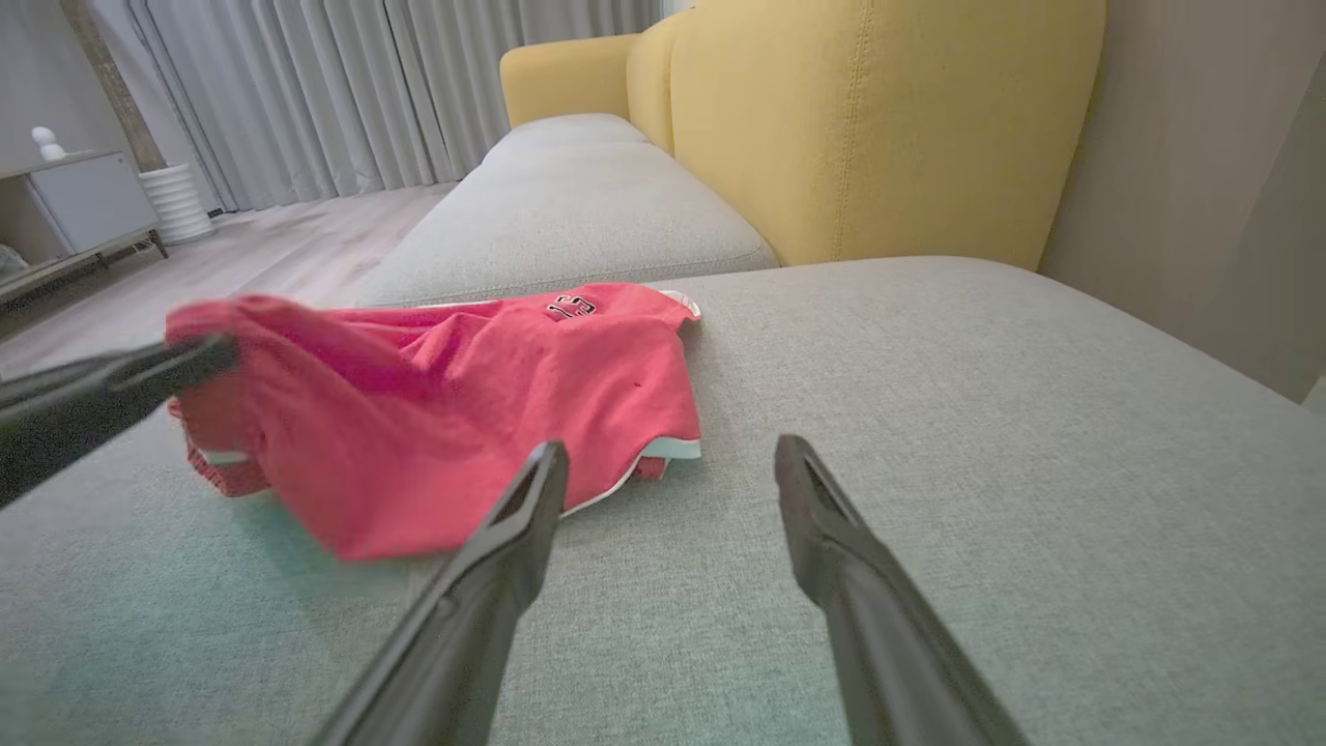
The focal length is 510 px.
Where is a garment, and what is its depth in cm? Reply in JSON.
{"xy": [467, 414], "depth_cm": 24.1}
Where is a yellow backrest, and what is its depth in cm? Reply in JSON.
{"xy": [881, 125], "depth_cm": 53.0}
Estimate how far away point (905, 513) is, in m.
0.214
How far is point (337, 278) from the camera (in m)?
1.824
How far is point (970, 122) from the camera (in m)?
0.528
